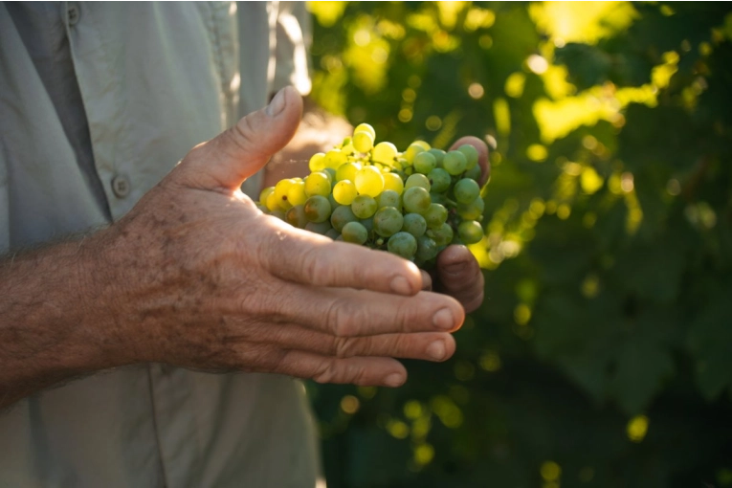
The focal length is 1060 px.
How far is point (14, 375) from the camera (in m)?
0.538
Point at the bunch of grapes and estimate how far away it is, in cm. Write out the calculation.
Pixel: (387, 196)
Opposite edges: (262, 190), (482, 200)
Apparent size = sqrt((482 - 262)^2 + (200 - 190)^2) = 220 px
True size ≈ 11.5 cm
Depth = focal length * true size / apparent size = 1060 * 11.5 / 220 = 55.4 cm
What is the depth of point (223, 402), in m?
0.626
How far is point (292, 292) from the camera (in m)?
0.503
